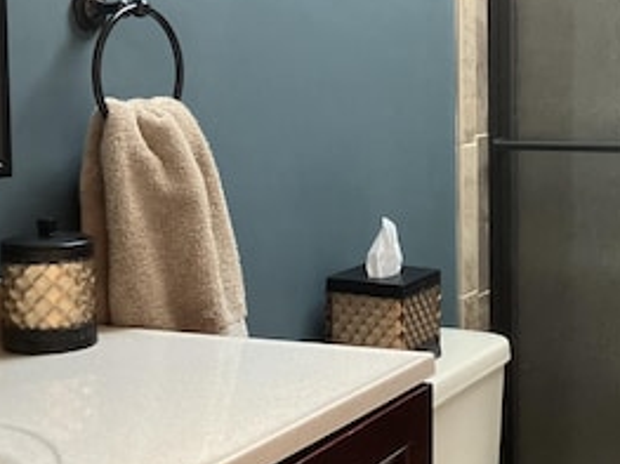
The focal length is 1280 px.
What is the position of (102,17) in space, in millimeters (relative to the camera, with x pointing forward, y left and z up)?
(1591, 249, 261)

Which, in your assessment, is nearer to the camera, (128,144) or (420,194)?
(128,144)

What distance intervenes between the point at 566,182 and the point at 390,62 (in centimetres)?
58

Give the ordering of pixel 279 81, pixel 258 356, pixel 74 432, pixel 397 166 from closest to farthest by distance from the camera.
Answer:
1. pixel 74 432
2. pixel 258 356
3. pixel 279 81
4. pixel 397 166

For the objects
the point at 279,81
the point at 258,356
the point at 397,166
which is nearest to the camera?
the point at 258,356

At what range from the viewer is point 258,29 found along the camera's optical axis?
191 centimetres

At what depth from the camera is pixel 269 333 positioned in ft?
6.57

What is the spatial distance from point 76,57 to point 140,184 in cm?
17

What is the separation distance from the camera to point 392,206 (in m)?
2.33

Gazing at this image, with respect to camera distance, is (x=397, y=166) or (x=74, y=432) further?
(x=397, y=166)

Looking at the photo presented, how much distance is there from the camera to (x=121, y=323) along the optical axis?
60.6 inches

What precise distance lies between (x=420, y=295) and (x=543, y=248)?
0.71 metres

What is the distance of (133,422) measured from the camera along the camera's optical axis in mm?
1143

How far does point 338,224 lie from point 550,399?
0.82 metres

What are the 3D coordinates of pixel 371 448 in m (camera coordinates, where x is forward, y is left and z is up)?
(1.24, -0.06, -0.21)

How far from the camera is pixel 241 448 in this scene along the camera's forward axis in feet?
3.44

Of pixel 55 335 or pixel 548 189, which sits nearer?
pixel 55 335

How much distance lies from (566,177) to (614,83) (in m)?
0.22

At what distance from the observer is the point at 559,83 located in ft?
8.67

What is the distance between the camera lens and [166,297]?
1563mm

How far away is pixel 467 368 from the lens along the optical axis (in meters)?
2.01

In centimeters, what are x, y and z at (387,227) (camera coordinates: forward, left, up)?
(212, -13, 1)

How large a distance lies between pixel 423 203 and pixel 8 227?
1.10 metres
